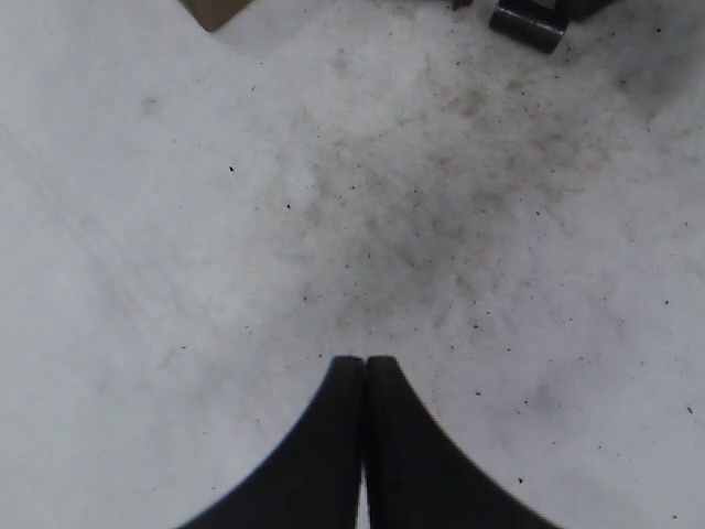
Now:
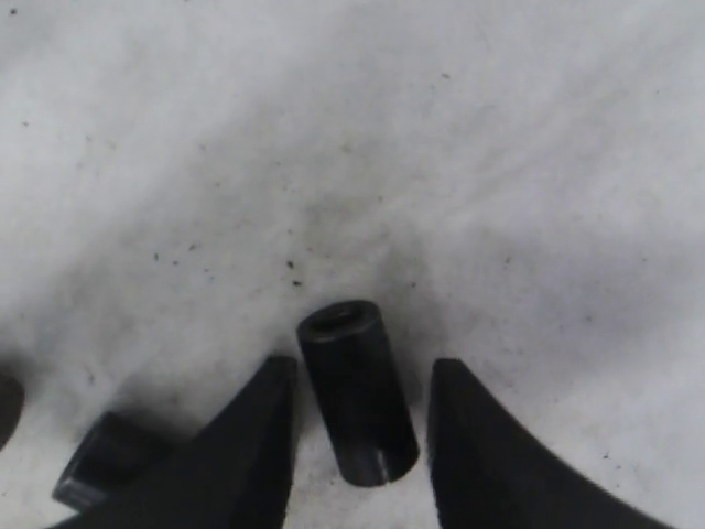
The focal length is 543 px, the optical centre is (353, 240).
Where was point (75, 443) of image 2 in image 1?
[489, 18]
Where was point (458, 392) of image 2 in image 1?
on the gripper
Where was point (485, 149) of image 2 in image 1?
out of view
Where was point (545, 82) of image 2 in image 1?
out of view
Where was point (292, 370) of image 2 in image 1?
on the gripper
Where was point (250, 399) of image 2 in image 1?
on the gripper
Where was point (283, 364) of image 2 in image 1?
on the gripper
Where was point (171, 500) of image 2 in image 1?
on the gripper
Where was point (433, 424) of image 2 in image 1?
on the gripper
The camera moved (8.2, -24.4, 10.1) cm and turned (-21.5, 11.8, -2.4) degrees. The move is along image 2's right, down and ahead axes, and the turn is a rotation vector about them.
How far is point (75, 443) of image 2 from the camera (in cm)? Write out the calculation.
Match in image 1: (489, 18)
Lens distortion: small
With the camera's turn undone = (489, 18) rotated by (21.5, -11.8, 2.4) degrees = (410, -258)
Disparity in y = -258 - 443 = -701 px
Pixels from centre = -258 - 240 = -498 px
Depth = (focal length * move down - pixels from centre * move ahead) / disparity = (543 * (-24.4) - (-498) * 10.1) / (-701) = (-13249.2 - (-5029.8)) / (-701) = -8219.4 / (-701) = 11.7 cm
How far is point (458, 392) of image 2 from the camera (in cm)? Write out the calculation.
Match in image 1: it moves with the camera, so can't triangulate
Estimated depth ~ 9.8 cm
